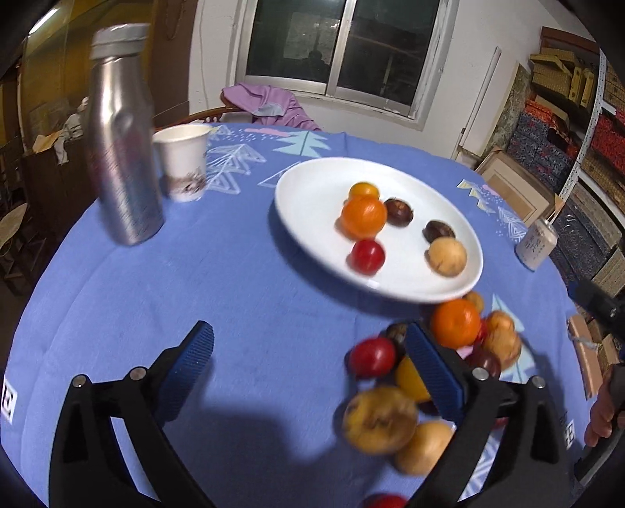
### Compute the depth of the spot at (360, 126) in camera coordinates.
roughly 120.4 centimetres

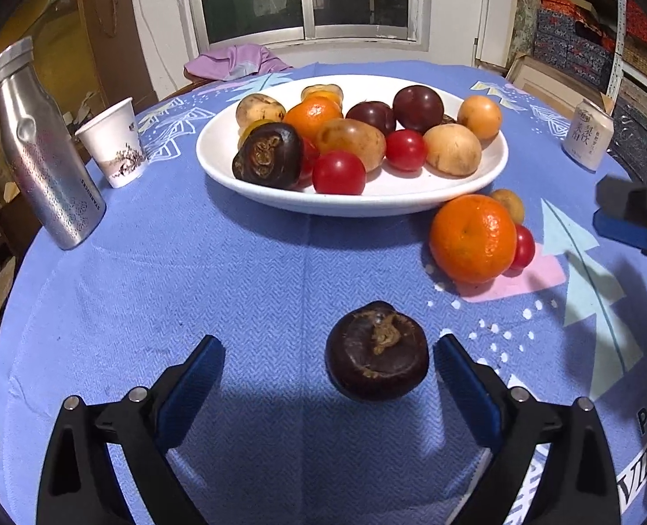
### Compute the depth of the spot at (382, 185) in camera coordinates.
roughly 17.0 centimetres

